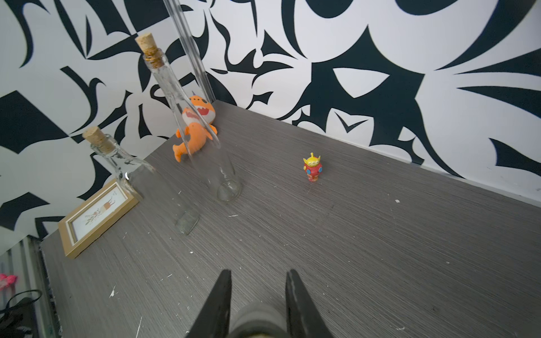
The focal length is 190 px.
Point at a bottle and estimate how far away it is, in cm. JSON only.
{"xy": [139, 178], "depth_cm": 31.9}
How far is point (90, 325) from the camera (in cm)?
36.7
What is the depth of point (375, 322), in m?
0.288
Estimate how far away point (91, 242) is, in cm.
48.7
